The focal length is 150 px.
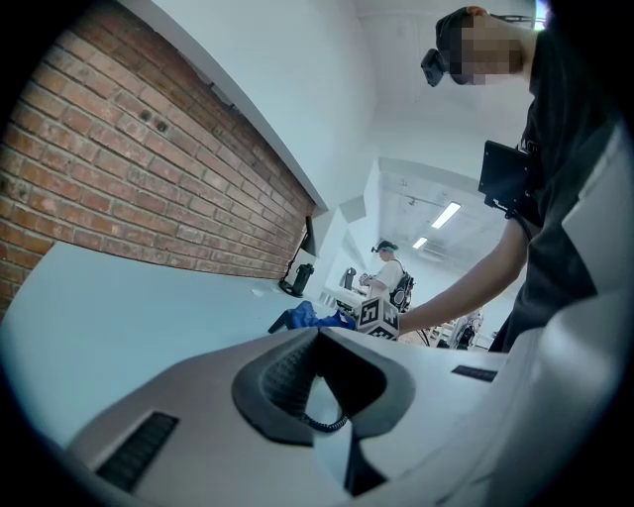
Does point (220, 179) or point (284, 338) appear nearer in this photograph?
point (284, 338)

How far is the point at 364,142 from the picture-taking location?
1.27 m

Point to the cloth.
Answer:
(315, 318)

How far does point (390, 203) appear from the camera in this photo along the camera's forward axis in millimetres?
3387

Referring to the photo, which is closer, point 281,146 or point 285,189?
point 281,146

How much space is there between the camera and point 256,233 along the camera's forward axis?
79.4 centimetres

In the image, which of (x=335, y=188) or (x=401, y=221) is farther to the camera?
(x=401, y=221)

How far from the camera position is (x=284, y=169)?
80.3 centimetres

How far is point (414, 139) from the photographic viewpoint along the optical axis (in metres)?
1.10

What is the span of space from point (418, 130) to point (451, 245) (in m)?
4.37

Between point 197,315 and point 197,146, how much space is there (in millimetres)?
570

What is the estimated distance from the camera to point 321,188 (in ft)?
3.15

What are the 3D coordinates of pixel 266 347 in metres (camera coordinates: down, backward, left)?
(0.056, -0.077, 0.029)

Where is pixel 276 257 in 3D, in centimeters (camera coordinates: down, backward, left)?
(3.7, -102.5, 27.9)

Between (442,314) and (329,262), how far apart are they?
44.13 inches

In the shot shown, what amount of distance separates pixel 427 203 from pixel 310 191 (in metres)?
3.08

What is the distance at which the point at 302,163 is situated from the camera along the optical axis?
2.377 ft

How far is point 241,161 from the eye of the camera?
1.855 ft
